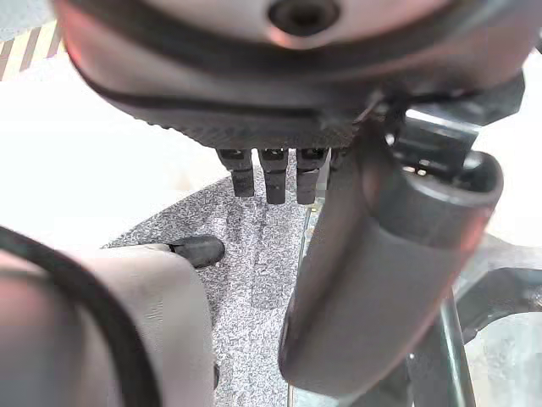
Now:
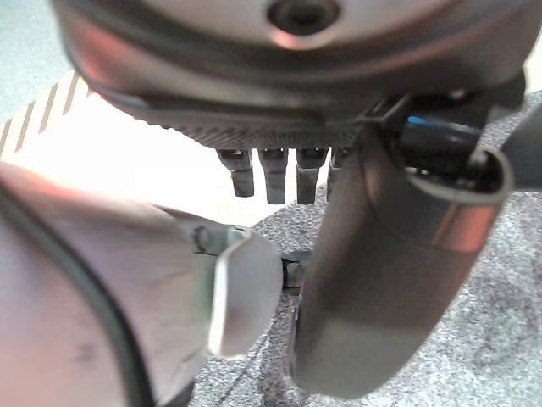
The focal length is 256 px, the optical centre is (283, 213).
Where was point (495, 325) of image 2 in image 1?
hidden
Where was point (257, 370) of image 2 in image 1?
hidden
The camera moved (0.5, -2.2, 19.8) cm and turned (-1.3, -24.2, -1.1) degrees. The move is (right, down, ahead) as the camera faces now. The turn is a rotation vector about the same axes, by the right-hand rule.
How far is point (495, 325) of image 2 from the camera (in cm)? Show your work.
Same point in image 1: hidden, so can't triangulate
Depth ≈ 36.8 cm
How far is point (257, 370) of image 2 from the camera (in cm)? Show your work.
Same point in image 1: hidden, so can't triangulate
Depth ≈ 38.6 cm
